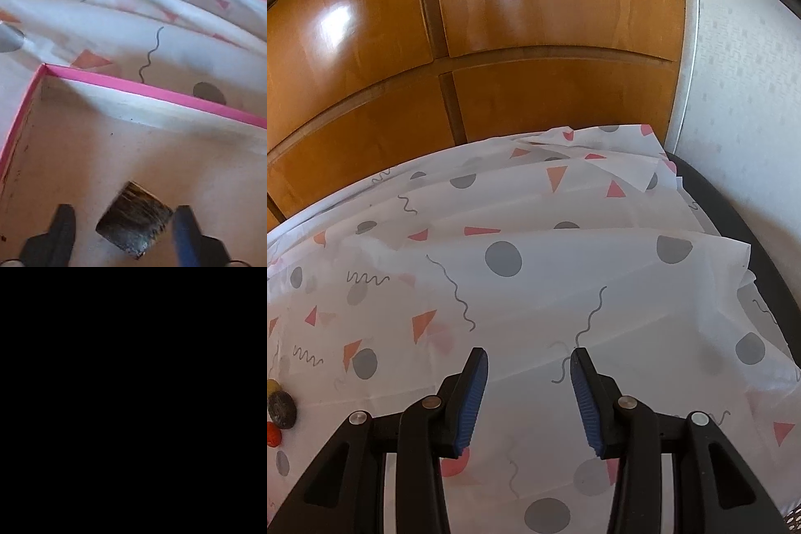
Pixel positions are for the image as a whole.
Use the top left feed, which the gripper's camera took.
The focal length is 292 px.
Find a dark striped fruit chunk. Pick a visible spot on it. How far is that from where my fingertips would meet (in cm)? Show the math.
Where the fingertips would meet: pixel (121, 211), depth ≈ 13.1 cm
Dark striped fruit chunk: pixel (134, 224), depth ≈ 11.8 cm
Forward = object depth − fingertip depth = 11.8 − 13.1 = -1.3 cm
Right of the fingertips ≈ 0.6 cm
Down from the fingertips ≈ 0.2 cm
Straight-line distance = √(forward² + right² + down²) = √((-1.3)² + 0.6² + 0.2²) = 1.4 cm
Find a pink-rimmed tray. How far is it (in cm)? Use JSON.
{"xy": [170, 97], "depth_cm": 17.0}
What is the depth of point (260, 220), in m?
0.17
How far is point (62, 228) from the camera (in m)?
0.09
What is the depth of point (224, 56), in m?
0.23
